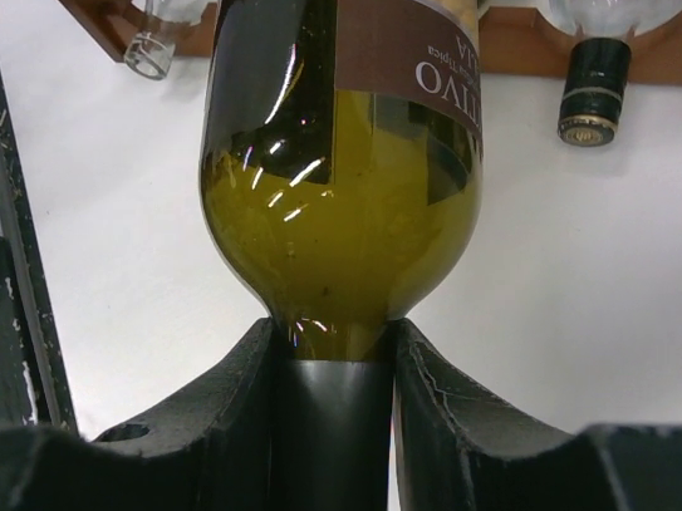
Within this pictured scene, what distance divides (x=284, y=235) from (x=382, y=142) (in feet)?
0.09

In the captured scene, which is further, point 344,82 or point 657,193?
point 657,193

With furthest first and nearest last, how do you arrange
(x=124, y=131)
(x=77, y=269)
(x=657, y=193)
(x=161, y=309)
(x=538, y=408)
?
1. (x=124, y=131)
2. (x=77, y=269)
3. (x=161, y=309)
4. (x=657, y=193)
5. (x=538, y=408)

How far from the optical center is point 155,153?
15.39 inches

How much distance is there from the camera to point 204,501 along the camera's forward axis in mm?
64

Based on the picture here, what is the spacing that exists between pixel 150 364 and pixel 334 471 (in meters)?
0.24

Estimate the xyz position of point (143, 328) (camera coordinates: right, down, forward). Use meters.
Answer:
(-0.123, 0.045, 0.336)

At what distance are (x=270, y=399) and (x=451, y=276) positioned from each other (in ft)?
0.63

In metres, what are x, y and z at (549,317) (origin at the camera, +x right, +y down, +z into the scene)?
(0.105, 0.031, 0.273)

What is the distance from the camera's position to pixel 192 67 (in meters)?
0.41

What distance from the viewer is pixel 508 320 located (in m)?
0.28

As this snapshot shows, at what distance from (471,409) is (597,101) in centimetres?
23.1

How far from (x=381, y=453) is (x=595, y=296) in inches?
7.65

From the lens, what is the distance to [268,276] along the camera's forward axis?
0.12 metres

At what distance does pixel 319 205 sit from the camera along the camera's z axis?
4.46 inches

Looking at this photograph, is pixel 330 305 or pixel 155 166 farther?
pixel 155 166

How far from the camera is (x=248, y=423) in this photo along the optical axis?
9.2 cm

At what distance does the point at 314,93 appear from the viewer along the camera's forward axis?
114 mm

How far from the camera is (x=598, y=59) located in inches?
10.66

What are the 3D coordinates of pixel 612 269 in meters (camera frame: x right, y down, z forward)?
(0.137, 0.007, 0.273)

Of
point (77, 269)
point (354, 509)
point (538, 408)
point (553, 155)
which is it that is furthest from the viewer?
point (77, 269)

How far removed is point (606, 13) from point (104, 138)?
34.4cm

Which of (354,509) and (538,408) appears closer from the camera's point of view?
(354,509)
